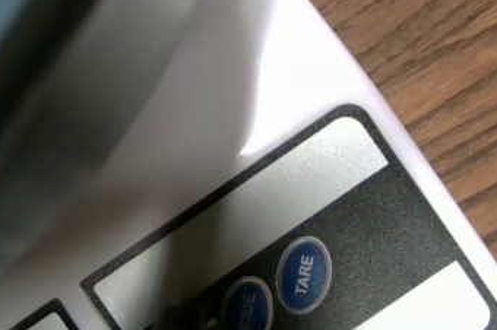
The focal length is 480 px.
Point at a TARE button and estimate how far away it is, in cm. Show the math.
Location: (303, 276)
Opposite edges: (299, 314), (309, 237)
Size in pixels = sqrt((309 - 299)^2 + (314 - 237)^2) = 78 px
Actual size: about 1.6 cm
Depth = focal length * actual size / size in pixels = 480 * 1.6 / 78 = 9.8 cm
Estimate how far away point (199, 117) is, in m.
0.098
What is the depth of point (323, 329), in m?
0.096
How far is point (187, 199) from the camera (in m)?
0.098
